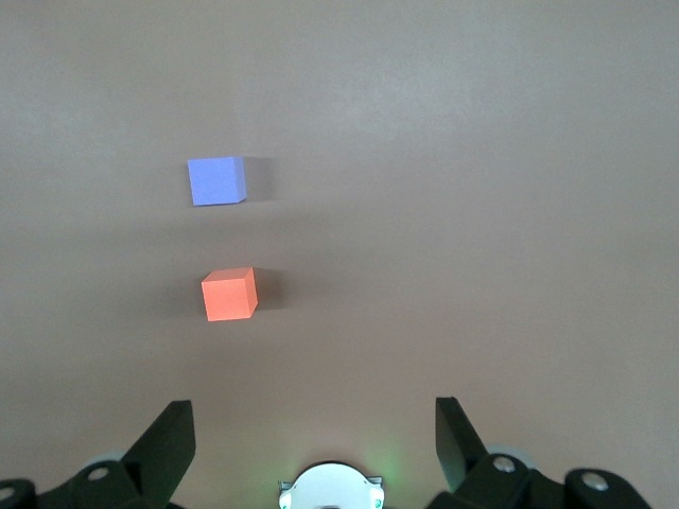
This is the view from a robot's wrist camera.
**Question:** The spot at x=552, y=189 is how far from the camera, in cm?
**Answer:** 61.4 centimeters

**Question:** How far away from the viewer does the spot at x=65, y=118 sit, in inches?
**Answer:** 22.8 inches

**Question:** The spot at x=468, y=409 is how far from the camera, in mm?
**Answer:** 711 millimeters

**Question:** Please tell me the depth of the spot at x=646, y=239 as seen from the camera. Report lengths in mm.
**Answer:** 635 millimeters

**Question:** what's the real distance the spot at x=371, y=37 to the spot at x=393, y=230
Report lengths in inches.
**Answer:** 10.7 inches

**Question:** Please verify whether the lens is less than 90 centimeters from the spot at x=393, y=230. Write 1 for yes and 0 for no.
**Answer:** 1

